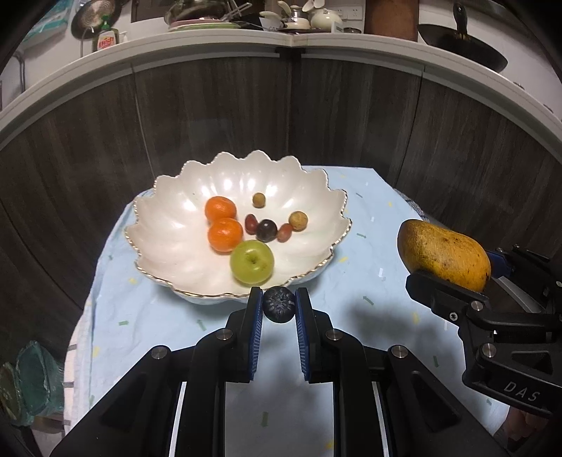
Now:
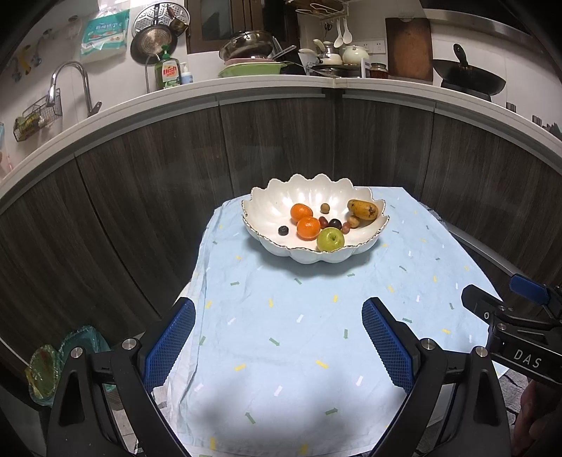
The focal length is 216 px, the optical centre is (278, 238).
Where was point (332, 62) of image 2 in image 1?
[298, 27]
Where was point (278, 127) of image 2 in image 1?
[211, 94]
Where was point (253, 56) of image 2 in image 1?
[202, 17]
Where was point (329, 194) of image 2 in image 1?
[268, 179]
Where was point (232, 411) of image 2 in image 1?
out of view
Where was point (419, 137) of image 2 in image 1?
[398, 107]
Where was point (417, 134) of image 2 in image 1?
[395, 104]
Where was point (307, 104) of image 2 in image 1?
[254, 66]
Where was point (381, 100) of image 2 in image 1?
[350, 61]
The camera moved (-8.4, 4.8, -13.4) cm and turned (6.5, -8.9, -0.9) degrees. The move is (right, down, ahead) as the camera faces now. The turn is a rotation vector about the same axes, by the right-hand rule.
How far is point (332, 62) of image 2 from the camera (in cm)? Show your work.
Match in image 1: (298, 27)
Lens distortion: too large to triangulate
Depth ≈ 89.9 cm
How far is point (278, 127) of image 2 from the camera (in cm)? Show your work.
Match in image 1: (211, 94)
Lens distortion: too large to triangulate
Depth ≈ 60.3 cm
